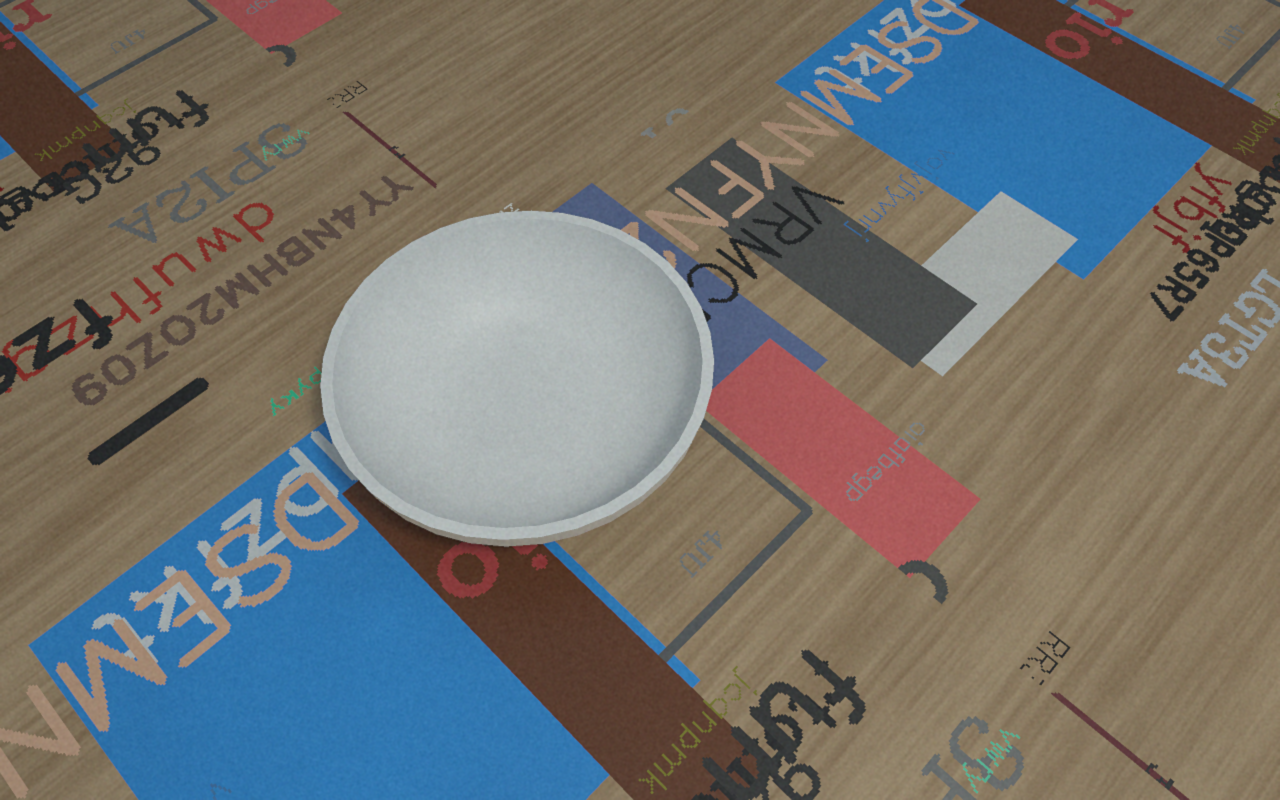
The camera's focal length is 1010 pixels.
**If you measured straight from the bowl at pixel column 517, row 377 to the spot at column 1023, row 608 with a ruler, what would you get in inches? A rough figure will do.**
6

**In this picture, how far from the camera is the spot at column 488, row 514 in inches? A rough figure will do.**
11

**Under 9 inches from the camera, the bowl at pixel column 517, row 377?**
No

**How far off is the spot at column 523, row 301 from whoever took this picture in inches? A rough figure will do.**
12

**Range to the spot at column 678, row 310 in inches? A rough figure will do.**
11

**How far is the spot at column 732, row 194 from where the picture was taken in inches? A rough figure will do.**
13

